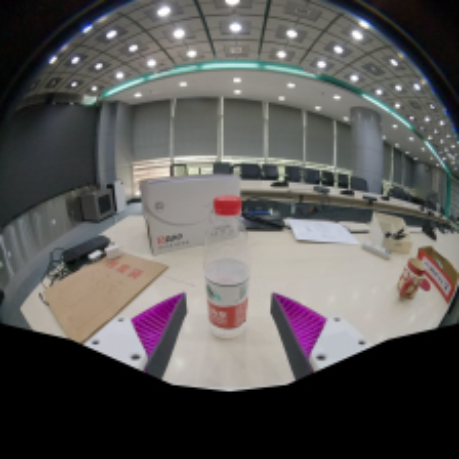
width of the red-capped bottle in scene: 0.06 m
